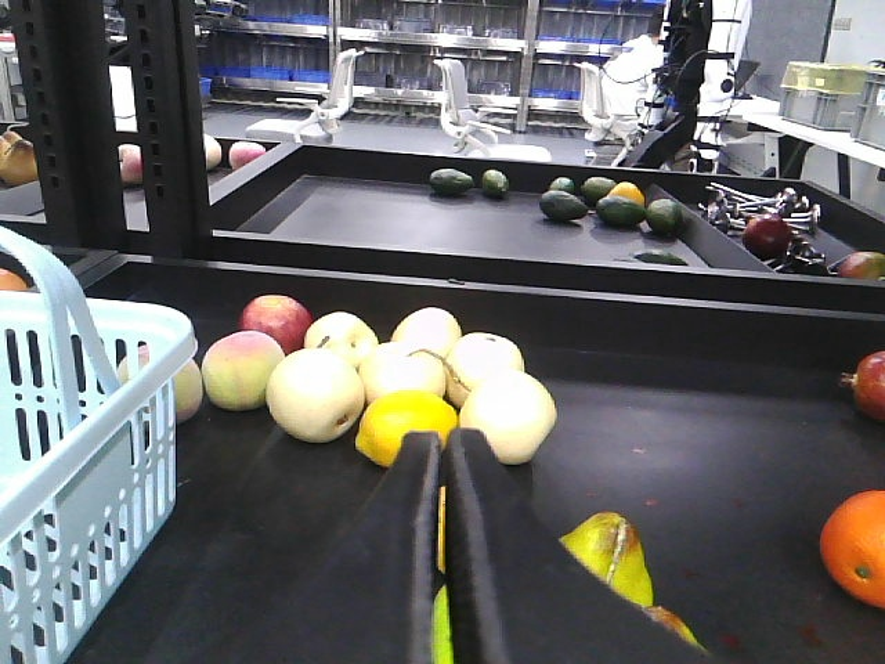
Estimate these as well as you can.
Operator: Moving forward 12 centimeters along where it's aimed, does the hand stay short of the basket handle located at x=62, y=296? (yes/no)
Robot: Yes.
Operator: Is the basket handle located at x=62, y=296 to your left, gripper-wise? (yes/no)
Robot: Yes.
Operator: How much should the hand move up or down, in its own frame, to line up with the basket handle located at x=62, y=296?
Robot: 4.3 centimeters down.
